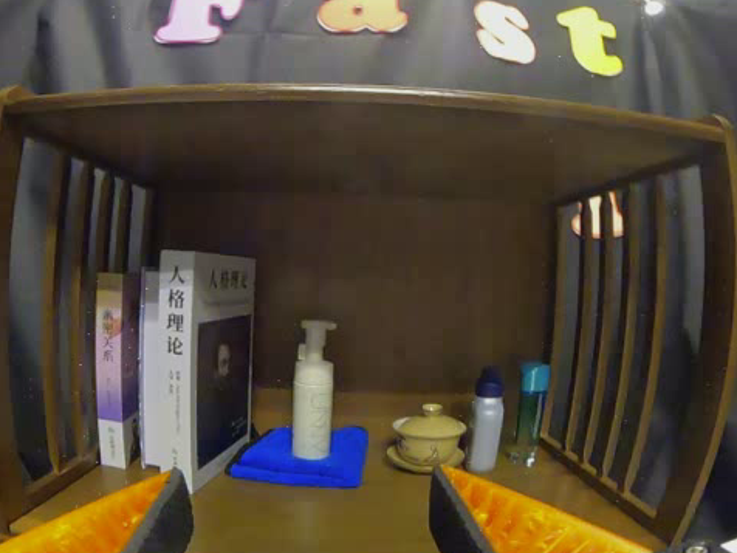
Question: Of the spot at pixel (367, 432) and the spot at pixel (661, 61), which sits deeper in the scene?
Answer: spot at pixel (661, 61)

Question: What's the distance from my viewpoint to the spot at pixel (685, 191), in inches?
Answer: 43.8

Question: Looking at this photo, what's the depth of the spot at pixel (384, 287), in inches?
Answer: 25.3

Question: Guess how far the spot at pixel (58, 420) is from the lens. (in inches)
Answer: 15.0

Question: How far back from the lens is the spot at pixel (293, 158), in inches?
Answer: 17.9

